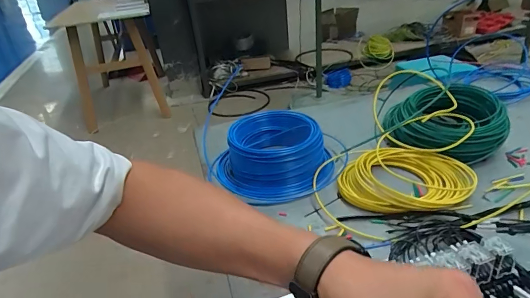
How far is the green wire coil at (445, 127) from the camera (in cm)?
70.3
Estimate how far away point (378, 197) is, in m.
0.596
